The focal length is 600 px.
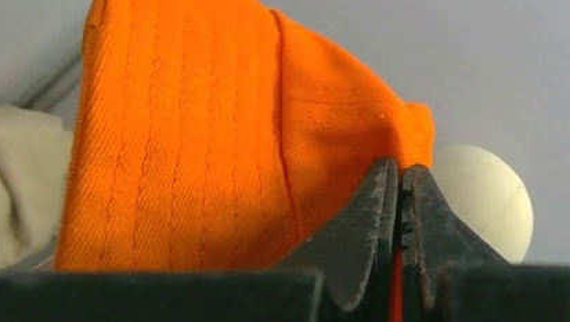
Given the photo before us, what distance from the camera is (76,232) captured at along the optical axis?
0.140 metres

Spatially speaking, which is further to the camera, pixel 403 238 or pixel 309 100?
pixel 309 100

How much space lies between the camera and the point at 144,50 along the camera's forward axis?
0.509ft

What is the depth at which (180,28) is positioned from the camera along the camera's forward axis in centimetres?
16.0

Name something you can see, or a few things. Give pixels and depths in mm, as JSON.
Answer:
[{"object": "hat", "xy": [210, 138], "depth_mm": 155}]

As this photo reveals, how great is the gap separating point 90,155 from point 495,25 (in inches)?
23.97

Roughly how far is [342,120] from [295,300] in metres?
0.124

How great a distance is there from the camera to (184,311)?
0.036m

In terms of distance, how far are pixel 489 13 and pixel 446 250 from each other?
25.08 inches

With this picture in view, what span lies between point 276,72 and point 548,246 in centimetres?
64.2

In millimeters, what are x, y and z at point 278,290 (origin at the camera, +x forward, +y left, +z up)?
(36, 0, -7)

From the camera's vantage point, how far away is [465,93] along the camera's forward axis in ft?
2.247

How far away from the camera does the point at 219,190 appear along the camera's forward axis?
152 mm

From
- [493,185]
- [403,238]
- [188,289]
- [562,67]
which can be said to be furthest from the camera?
[562,67]

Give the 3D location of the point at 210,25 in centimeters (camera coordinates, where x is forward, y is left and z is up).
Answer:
(16.4, 1.9, 3.6)

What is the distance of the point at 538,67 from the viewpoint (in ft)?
2.156

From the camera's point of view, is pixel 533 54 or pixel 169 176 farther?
pixel 533 54

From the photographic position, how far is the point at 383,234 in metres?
0.095
